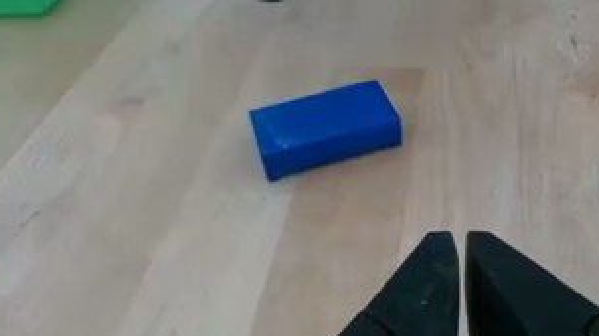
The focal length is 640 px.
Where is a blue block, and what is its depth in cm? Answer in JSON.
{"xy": [317, 131], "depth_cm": 27.4}
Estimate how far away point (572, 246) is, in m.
0.238
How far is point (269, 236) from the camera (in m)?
0.251
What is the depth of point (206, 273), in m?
0.238
